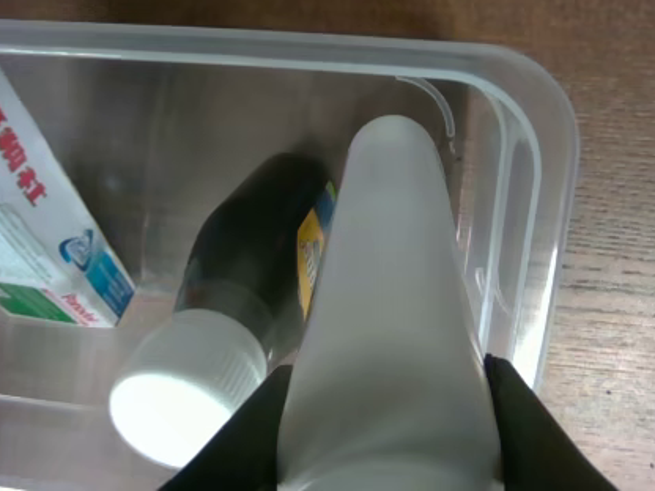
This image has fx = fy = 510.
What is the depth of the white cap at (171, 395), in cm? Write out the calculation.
True size ≈ 3.4 cm
Opposite edges: (129, 444), (236, 322)
Size in pixels = √((236 - 129)² + (444 - 322)²) = 162 px
Distance from the camera = focal length · true size / size in pixels = 510 · 3.4 / 162 = 10.7 cm
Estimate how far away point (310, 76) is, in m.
0.194
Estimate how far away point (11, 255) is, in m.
0.176
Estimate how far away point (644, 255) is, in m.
0.203
